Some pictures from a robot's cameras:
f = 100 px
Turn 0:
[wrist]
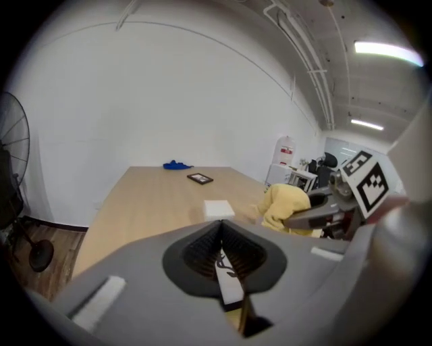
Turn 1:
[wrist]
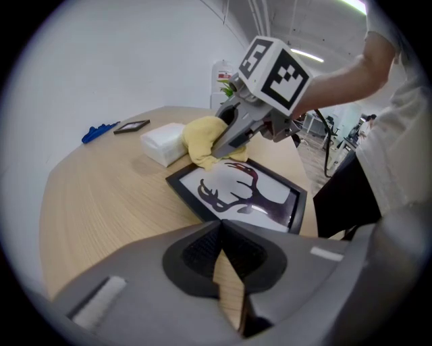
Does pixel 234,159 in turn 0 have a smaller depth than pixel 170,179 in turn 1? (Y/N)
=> N
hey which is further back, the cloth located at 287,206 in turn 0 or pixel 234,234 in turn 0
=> the cloth located at 287,206 in turn 0
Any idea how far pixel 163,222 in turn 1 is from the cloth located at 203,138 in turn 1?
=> approx. 5.4 inches
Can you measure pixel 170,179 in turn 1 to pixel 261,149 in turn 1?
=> approx. 9.4 inches
